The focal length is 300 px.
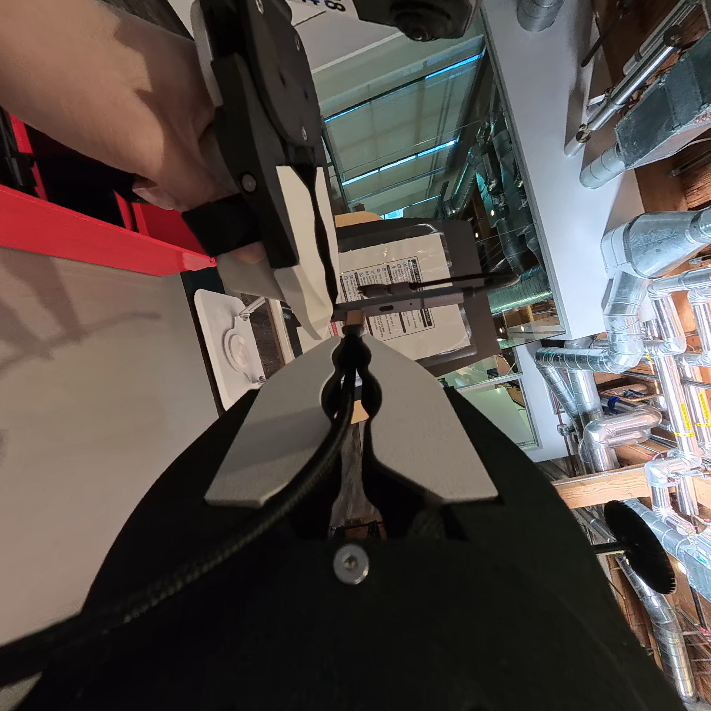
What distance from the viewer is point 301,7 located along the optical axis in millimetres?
2442

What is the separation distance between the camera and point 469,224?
631mm

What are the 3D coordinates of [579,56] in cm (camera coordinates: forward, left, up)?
(240.6, -180.5, 241.5)

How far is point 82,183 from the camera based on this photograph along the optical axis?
292mm

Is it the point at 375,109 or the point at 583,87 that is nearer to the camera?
the point at 583,87

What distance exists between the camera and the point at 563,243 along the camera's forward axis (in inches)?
98.63

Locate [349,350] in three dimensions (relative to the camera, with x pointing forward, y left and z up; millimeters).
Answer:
(129, 3, 2)

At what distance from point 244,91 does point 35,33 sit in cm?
6.9

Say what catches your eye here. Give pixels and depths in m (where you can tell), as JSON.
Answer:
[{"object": "orange plug", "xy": [354, 318], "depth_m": 0.163}, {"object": "black braided USB-C cable", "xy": [304, 473]}, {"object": "hub", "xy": [400, 307], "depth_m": 0.181}, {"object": "red bin", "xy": [88, 234], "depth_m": 0.260}]

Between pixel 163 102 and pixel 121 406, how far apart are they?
317mm

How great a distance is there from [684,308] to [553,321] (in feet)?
3.026

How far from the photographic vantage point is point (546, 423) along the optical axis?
12.554 ft

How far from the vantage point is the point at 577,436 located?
3444mm

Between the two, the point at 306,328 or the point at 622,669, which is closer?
the point at 622,669

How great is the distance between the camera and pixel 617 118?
2392 mm

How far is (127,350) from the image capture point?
0.351 metres

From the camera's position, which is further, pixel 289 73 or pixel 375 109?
pixel 375 109

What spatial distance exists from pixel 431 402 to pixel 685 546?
138.43 inches
